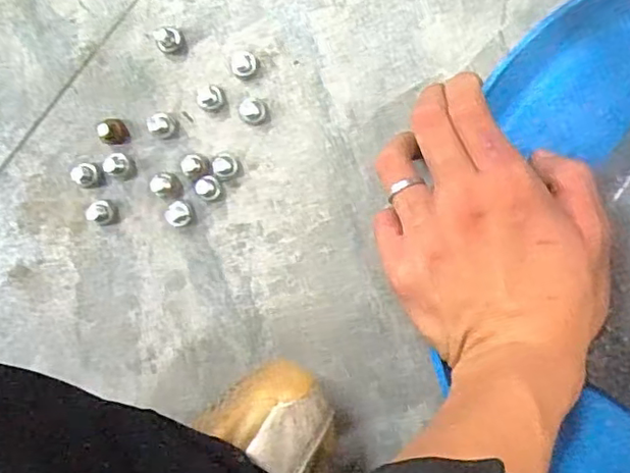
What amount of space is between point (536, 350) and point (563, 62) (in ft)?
0.477

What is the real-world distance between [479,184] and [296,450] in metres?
0.139

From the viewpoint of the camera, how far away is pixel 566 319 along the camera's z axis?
10.34 inches

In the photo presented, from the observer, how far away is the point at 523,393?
230mm

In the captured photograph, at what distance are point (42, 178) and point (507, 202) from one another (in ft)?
0.842

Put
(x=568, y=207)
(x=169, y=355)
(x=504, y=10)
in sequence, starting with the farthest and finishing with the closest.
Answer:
1. (x=169, y=355)
2. (x=504, y=10)
3. (x=568, y=207)

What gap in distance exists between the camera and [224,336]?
35.0cm

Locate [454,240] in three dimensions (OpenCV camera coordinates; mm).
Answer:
(62, 2, 277)

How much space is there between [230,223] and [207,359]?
0.255 feet

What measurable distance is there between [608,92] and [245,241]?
0.200m

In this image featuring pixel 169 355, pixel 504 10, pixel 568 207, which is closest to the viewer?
pixel 568 207

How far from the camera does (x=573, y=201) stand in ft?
0.901

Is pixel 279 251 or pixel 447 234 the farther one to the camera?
pixel 279 251

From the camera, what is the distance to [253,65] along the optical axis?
0.333 meters

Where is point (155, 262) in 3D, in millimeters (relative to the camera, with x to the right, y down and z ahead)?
(-90, 15, 353)

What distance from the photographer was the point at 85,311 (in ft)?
1.188

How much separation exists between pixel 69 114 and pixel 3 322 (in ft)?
0.426

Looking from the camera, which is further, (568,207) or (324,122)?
(324,122)

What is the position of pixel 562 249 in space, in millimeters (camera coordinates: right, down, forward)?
(105, 5, 267)

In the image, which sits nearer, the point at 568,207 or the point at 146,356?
the point at 568,207

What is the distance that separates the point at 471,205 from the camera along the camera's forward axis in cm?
27.2

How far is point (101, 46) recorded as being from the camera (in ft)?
1.153

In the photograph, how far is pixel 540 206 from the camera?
0.270m
